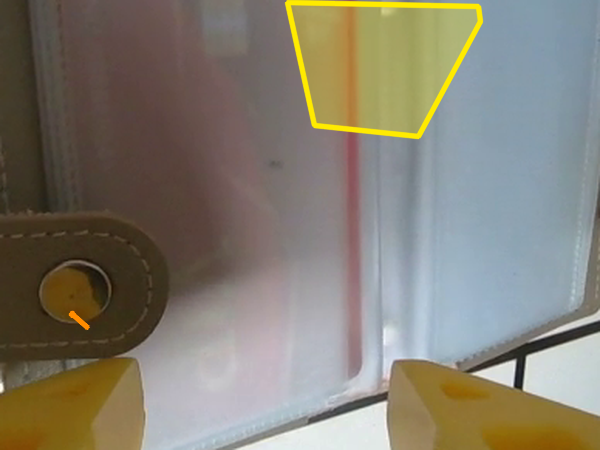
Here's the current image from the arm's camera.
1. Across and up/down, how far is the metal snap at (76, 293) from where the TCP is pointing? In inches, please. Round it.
left 1 inch and up 1 inch
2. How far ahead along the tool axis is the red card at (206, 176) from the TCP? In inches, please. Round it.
approximately 1 inch
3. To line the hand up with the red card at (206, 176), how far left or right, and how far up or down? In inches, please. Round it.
left 0 inches and up 1 inch
